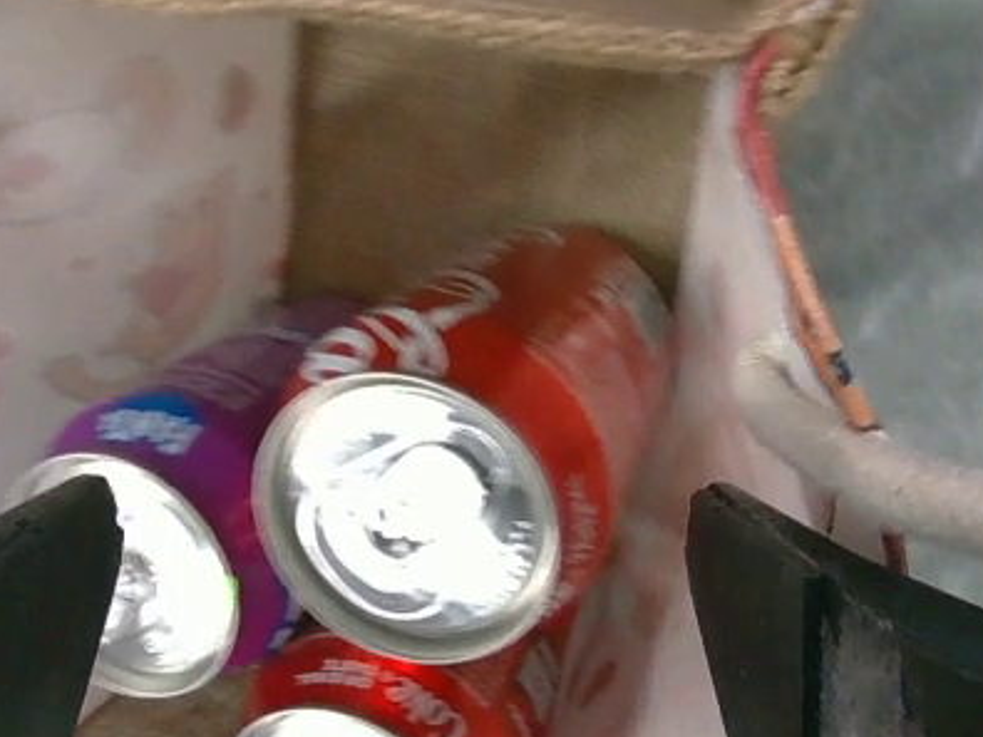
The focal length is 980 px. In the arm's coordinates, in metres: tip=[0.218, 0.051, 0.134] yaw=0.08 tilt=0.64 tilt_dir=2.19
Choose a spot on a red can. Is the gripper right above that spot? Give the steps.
Red can: pixel (448, 462)
Spot straight below the gripper: (446, 462)
Gap right in the picture ≈ 0.001 m
Gap up in the picture ≈ 0.000 m
Picture right, in the arm's axes = (cos(yaw), sin(yaw)) = (cos(0.08), sin(0.08)) = (0.997, 0.080)
Picture up, in the arm's axes = (-sin(yaw), cos(yaw)) = (-0.080, 0.997)
Move = gap right × picture right + gap up × picture up = 0.001 × (0.997, 0.080) + 0.000 × (-0.080, 0.997) = (0.001, 0.000) m
New position = tip + move = (0.218, 0.051) + (0.001, 0.000) = (0.219, 0.051) m
Length of the move = √(0.001² + 0.000²) = 0.001 m
Lined up (within 0.02 m)? 0.001 < 0.02, so yes
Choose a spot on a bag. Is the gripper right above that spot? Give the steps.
Bag: pixel (525, 102)
Spot straight below the gripper: (446, 462)
Gap right in the picture ≈ -0.020 m, after correcting for the viewing angle (in raw pixels, the point is right of the landing spot)
Gap up in the picture ≈ 0.050 m
Picture right, in the arm's axes = (cos(yaw), sin(yaw)) = (cos(0.08), sin(0.08)) = (0.997, 0.080)
Picture up, in the arm's axes = (-sin(yaw), cos(yaw)) = (-0.080, 0.997)
Move = gap right × picture right + gap up × picture up = -0.020 × (0.997, 0.080) + 0.050 × (-0.080, 0.997) = (-0.024, 0.048) m
New position = tip + move = (0.218, 0.051) + (-0.024, 0.048) = (0.194, 0.099) m
Length of the move = √((-0.024)² + 0.048²) = 0.054 m
Lined up (within 0.02 m)? 0.054 ≥ 0.02, so no
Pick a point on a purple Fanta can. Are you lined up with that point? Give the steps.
Purple Fanta can: pixel (204, 609)
Spot straight below the gripper: (446, 462)
Gap right in the picture ≈ -0.048 m
Gap up in the picture ≈ -0.038 m
Picture right, in the arm's axes = (cos(yaw), sin(yaw)) = (cos(0.08), sin(0.08)) = (0.997, 0.080)
Picture up, in the arm's axes = (-sin(yaw), cos(yaw)) = (-0.080, 0.997)
Move = gap right × picture right + gap up × picture up = -0.048 × (0.997, 0.080) + (-0.038) × (-0.080, 0.997) = (-0.045, -0.042) m
New position = tip + move = (0.218, 0.051) + (-0.045, -0.042) = (0.173, 0.009) m
Length of the move = √((-0.045)² + (-0.042)²) = 0.062 m
Lined up (within 0.02 m)? 0.062 ≥ 0.02, so no
